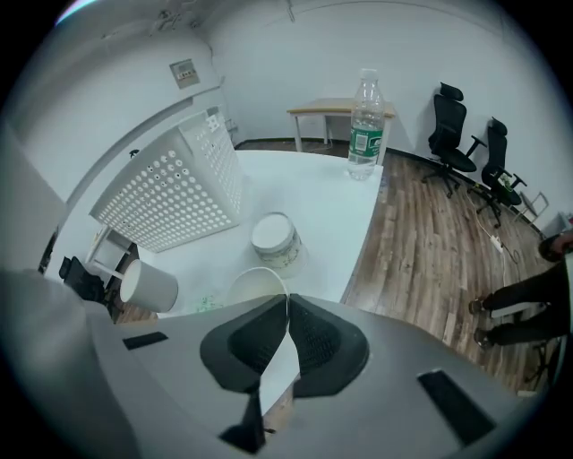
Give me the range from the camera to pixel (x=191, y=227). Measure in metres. Roughly 0.251 metres.
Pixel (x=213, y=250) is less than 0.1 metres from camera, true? No
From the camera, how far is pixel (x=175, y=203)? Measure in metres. Somewhere near 0.194 metres.
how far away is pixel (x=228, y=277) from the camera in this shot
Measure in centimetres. Approximately 22.4 centimetres.
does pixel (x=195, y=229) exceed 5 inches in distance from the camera Yes
